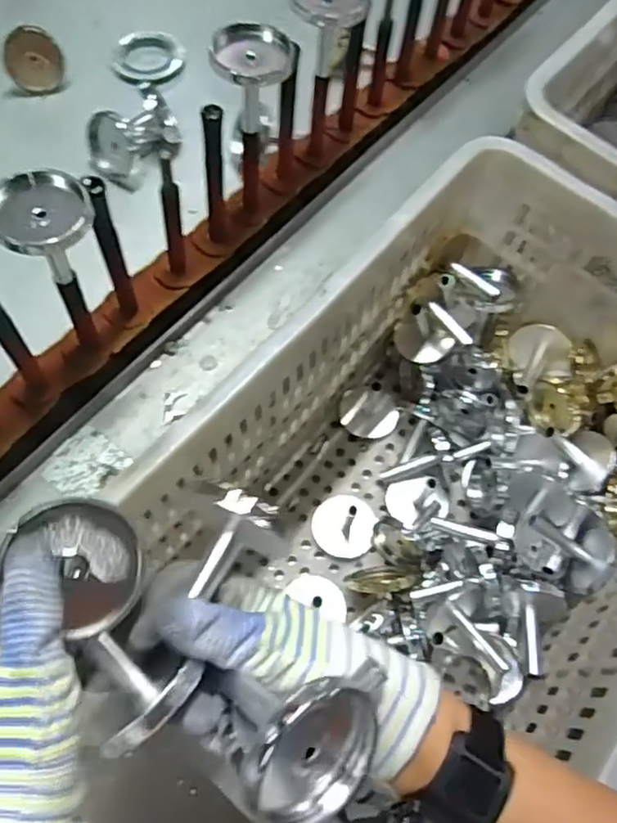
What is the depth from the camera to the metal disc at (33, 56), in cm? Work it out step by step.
Opposite edges: (32, 25), (32, 95)
True span across the view: about 7.8 cm
Apparent span = 95 - 25 = 70 px
Focal length: about 650 px
Distance from the camera = focal length * true span / apparent span = 650 * 7.8 / 70 = 72.4 cm
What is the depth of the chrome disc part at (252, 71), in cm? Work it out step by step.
Opposite edges: (250, 22), (250, 134)
True span across the view: about 9.2 cm
Apparent span = 134 - 22 = 112 px
Distance from the camera = focal length * true span / apparent span = 650 * 9.2 / 112 = 53.4 cm
